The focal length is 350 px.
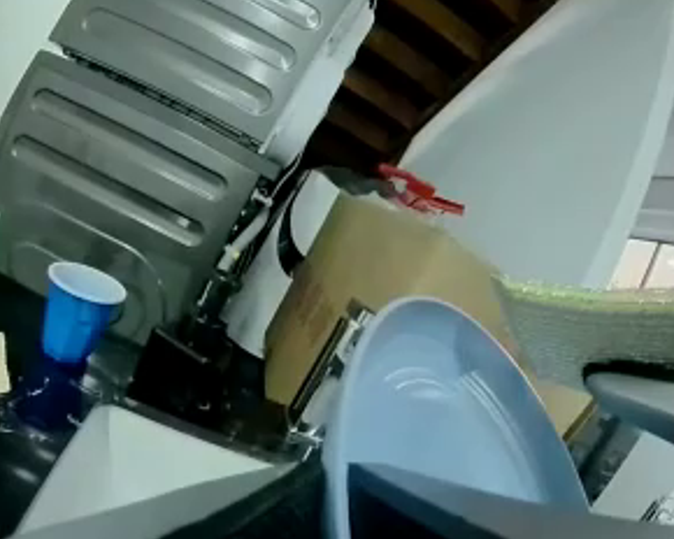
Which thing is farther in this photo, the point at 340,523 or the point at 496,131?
the point at 496,131

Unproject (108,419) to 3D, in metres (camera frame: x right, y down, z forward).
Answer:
(-0.215, 0.139, 0.275)

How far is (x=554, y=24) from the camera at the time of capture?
4.381 ft

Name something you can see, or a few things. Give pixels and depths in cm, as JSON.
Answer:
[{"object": "plate", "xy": [445, 403], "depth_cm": 16.4}, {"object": "metal dish rack", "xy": [187, 91], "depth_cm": 55.4}]

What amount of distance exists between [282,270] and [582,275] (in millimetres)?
961

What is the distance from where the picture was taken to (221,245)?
0.619 meters

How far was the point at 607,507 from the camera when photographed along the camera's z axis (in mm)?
1014

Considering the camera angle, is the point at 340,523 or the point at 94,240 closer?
the point at 340,523

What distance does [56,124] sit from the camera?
503mm

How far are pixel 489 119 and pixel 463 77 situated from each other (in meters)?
0.289

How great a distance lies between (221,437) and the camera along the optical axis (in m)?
0.311

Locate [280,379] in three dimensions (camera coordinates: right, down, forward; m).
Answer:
(-0.112, 0.218, 0.664)

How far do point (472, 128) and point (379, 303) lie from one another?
1556 millimetres

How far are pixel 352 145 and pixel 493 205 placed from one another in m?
1.305

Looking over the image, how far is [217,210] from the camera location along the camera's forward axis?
0.606 metres

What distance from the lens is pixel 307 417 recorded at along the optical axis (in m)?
0.378

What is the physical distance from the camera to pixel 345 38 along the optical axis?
742 mm

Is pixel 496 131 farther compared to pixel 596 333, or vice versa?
pixel 496 131
